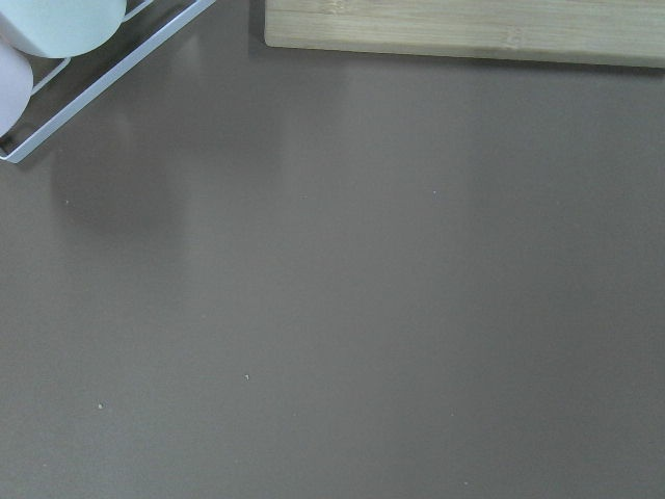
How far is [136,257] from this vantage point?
0.360 m

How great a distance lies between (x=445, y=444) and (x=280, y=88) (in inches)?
11.85

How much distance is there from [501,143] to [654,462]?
282mm

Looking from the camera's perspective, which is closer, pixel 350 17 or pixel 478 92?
pixel 350 17

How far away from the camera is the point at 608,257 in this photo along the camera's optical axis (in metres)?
0.383

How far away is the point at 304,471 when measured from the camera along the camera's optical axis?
0.367 metres

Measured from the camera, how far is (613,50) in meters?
0.369

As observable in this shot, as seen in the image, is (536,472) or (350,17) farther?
(536,472)

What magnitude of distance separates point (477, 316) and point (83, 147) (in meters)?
0.324

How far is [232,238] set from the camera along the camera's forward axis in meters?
0.364

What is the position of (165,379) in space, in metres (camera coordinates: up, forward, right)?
(-0.095, 0.360, -0.125)

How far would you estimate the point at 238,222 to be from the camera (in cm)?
36.5

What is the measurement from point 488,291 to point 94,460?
0.323 m

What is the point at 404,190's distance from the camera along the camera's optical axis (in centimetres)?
37.3

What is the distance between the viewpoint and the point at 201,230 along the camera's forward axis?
363 millimetres

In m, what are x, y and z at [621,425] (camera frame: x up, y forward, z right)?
(-0.138, 0.383, 0.230)

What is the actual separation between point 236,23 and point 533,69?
23.3cm

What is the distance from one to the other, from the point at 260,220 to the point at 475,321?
0.601 ft

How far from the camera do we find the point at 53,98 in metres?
0.354

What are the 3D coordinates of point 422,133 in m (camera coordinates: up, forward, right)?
(0.092, 0.374, 0.069)
